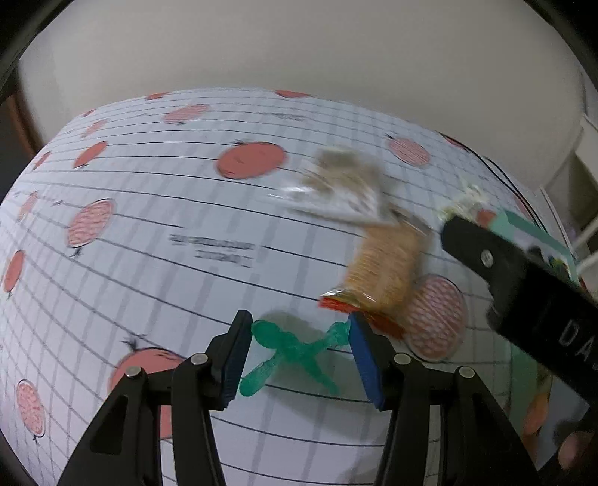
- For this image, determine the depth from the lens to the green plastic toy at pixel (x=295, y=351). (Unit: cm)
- 11.6 cm.
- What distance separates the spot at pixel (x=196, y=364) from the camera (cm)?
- 6.9 cm.
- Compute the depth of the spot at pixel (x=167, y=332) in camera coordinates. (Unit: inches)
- 4.8 in.
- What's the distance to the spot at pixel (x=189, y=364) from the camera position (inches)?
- 2.7 in.
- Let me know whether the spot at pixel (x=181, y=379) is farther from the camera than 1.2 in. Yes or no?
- Yes.
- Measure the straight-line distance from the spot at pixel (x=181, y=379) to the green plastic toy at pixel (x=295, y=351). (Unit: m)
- 0.067 m.
